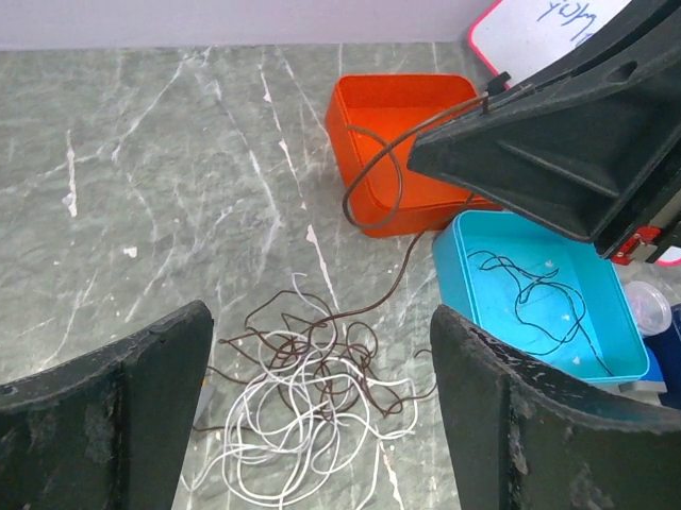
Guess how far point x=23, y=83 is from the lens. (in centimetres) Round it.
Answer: 49
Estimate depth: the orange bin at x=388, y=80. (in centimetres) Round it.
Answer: 55
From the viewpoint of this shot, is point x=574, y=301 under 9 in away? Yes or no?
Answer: No.
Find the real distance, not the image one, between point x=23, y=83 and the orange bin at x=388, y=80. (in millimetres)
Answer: 403
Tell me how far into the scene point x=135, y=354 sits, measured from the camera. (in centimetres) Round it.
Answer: 10
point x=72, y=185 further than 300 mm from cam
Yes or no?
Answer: Yes.
